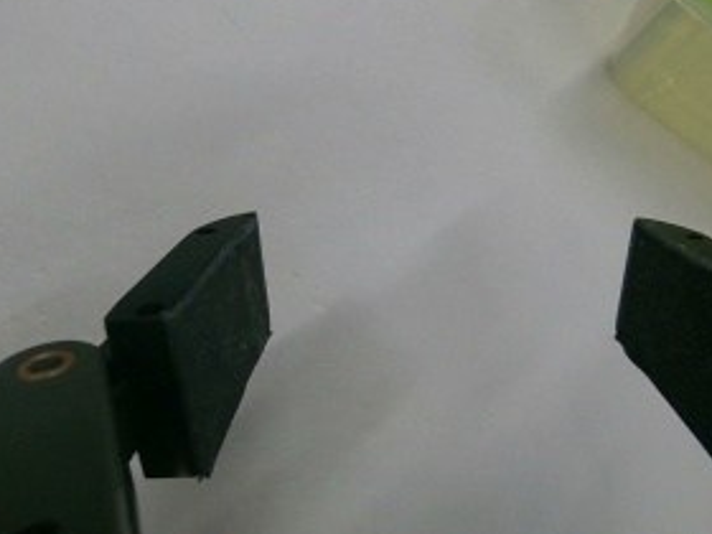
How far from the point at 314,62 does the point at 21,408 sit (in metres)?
0.13

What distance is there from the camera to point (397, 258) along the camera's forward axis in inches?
5.74

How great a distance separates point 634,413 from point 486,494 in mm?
47

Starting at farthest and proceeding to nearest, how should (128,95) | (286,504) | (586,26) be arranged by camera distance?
(586,26), (128,95), (286,504)

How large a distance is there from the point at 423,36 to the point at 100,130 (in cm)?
10.5

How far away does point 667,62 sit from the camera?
0.18 metres

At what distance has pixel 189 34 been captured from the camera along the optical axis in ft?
0.55

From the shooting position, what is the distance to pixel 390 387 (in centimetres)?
13.0

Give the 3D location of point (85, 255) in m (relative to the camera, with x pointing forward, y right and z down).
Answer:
(0.132, -0.062, -0.003)

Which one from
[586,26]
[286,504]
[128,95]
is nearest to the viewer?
[286,504]

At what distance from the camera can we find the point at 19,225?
132mm

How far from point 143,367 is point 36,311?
2.57 inches

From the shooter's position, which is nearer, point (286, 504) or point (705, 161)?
point (286, 504)

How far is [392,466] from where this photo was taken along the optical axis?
0.399ft

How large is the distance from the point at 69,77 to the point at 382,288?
0.329 ft

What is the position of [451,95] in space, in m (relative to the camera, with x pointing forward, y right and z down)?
(0.175, 0.031, -0.055)

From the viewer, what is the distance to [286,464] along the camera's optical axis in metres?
0.12

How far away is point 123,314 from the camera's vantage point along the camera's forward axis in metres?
0.07

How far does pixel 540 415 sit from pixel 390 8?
141 mm

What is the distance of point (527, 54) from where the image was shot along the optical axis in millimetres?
191

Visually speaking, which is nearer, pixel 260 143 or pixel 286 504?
pixel 286 504

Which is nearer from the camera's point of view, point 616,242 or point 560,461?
point 560,461

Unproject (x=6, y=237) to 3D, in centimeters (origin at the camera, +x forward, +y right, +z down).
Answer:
(13.1, -7.8, -0.7)
